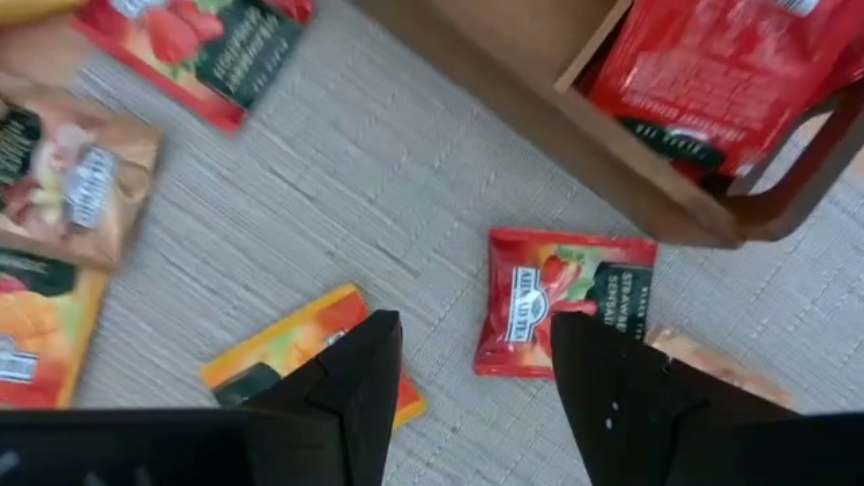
Query: If the end effector should aim straight at the tan packet seen at (x=78, y=149), what in-plane move is needed? [inches] A rough figure will do. Positive means left and up.
Result: [6, 1]
Query: If the end effector should aim straight at the orange tea packet seen at (x=259, y=362), what in-plane move is needed? [inches] A rough figure will do. Use signs: + is left and up.
Result: [3, -2]
Query: How far are the gripper fingertips from the red tea packet seen at (x=559, y=272)? [inches] A rough figure will do.
Result: 4
Query: fingertips to the tan packet seen at (x=78, y=149), forward component along the gripper's pointing direction only? [inches] A rough figure will do.
Result: 3
Query: How much reach is still needed along the approach axis to get level with the orange tea packet seen at (x=259, y=362)? [inches] A rough figure will do.
Result: 3
